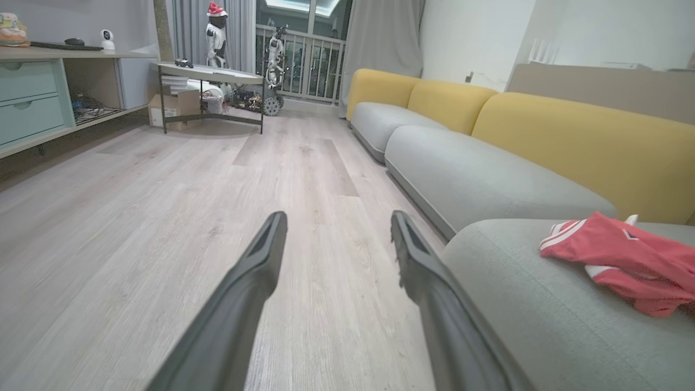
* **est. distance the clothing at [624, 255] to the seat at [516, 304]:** 0.182m
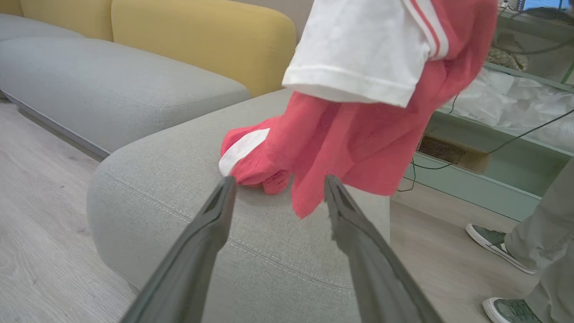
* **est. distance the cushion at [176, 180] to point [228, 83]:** 0.743m
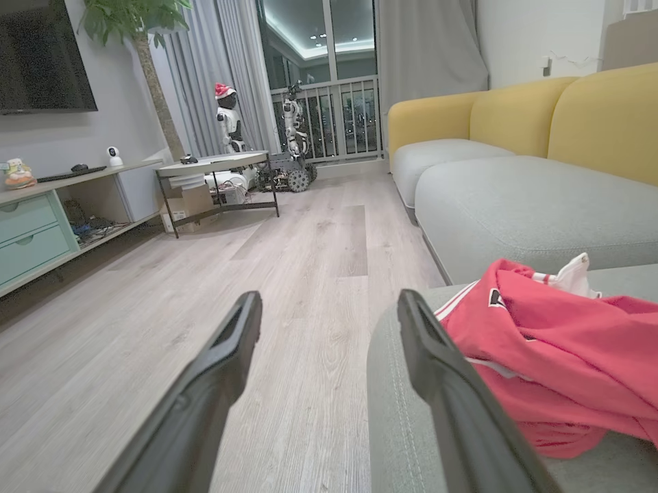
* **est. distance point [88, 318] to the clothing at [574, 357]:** 1.669m
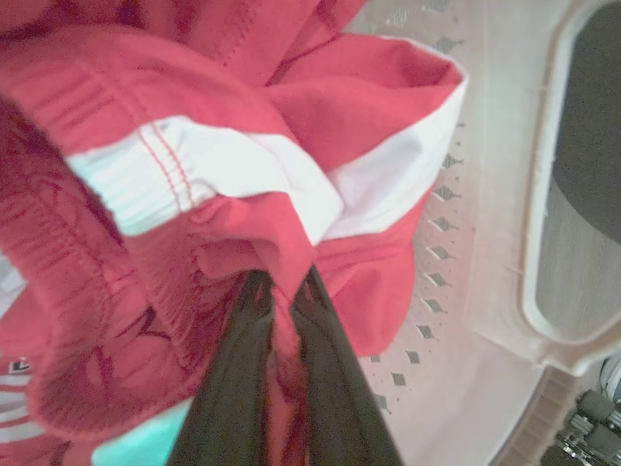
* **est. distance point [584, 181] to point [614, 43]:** 0.098m
